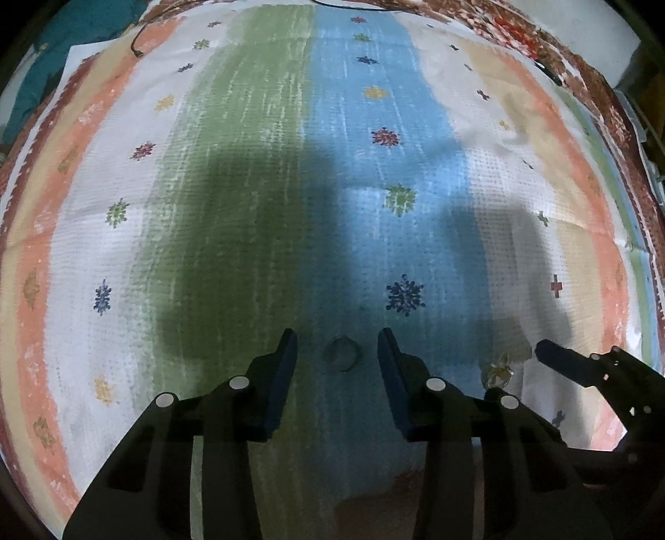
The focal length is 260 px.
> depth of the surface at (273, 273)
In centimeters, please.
12.9 centimeters.
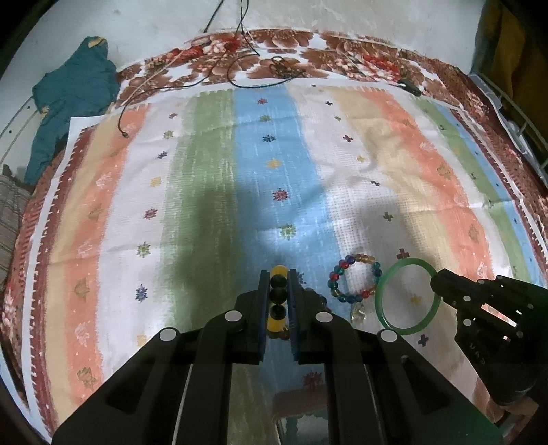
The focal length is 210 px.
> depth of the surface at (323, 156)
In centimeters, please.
31.0 centimeters.
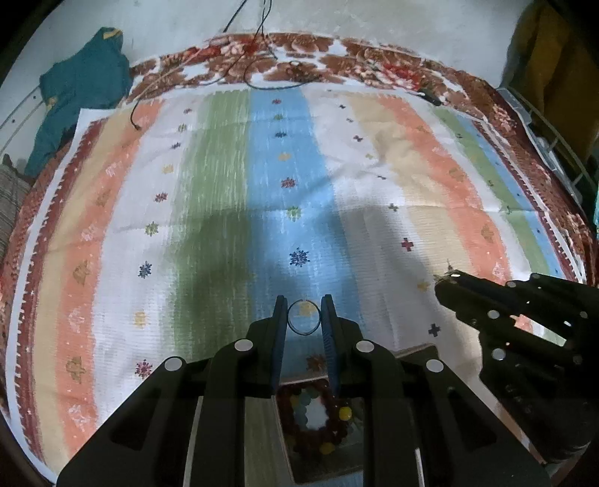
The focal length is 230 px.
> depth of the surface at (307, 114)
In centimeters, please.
39.6 centimeters.
